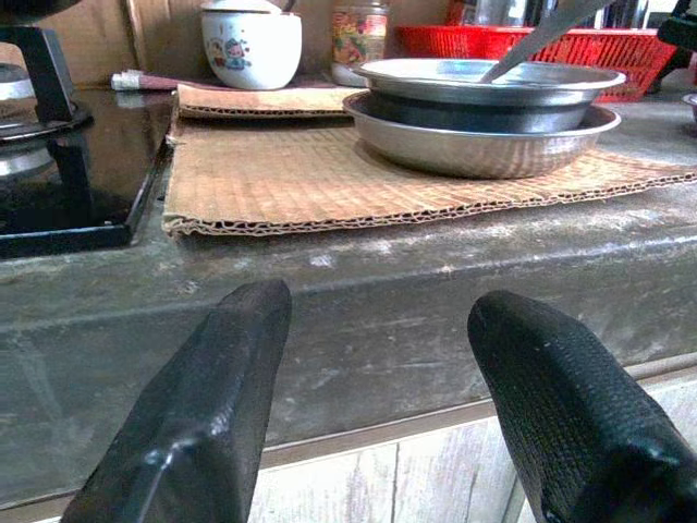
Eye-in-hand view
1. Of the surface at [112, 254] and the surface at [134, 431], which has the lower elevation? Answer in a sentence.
The one that's lower is the surface at [112, 254].
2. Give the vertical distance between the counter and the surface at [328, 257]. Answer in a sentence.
The surface at [328, 257] is 0.0cm above the counter.
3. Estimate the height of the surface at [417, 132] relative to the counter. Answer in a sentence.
Relative to the counter, the height of the surface at [417, 132] is 3.1cm.
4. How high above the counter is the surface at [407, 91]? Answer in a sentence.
Relative to the counter, the height of the surface at [407, 91] is 4.8cm.
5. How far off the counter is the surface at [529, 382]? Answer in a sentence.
Measured up from the counter, the surface at [529, 382] is at 3.0cm.
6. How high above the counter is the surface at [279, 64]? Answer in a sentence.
Measured up from the counter, the surface at [279, 64] is at 2.2cm.
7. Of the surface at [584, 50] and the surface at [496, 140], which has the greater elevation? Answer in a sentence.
Of the surface at [584, 50] and the surface at [496, 140], the surface at [584, 50] is higher.
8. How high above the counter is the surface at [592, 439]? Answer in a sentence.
Measured up from the counter, the surface at [592, 439] is at 3.5cm.
